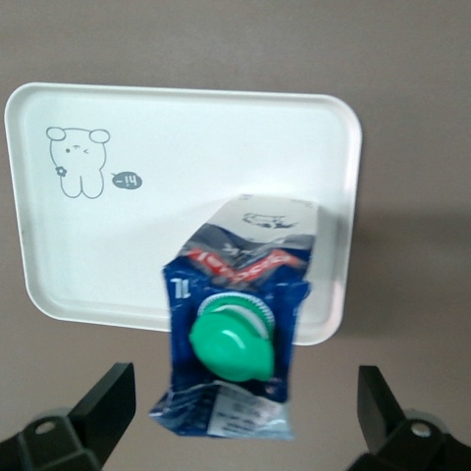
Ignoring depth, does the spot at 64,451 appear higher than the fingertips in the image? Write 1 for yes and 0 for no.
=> 0.
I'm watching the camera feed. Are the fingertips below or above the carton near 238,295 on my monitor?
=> The fingertips appear below the carton near 238,295 in the image.
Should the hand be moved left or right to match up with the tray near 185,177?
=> The answer is left.
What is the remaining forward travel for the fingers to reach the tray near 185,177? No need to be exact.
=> Something like 0.18 m.
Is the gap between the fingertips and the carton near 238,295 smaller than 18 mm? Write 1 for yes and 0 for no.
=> 0
